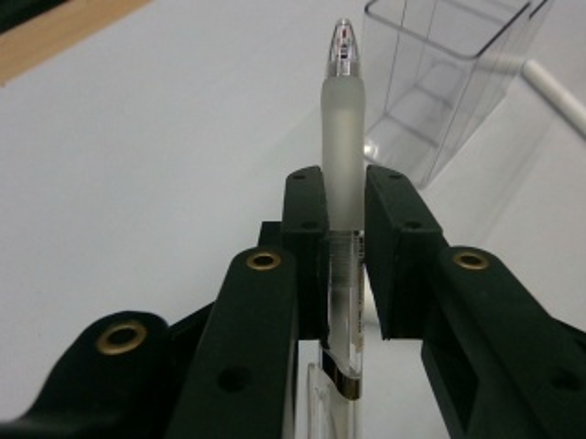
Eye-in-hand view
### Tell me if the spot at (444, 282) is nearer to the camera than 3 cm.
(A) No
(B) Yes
A

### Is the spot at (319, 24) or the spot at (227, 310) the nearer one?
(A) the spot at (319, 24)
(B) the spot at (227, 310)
B

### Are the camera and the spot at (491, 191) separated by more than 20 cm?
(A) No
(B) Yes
B

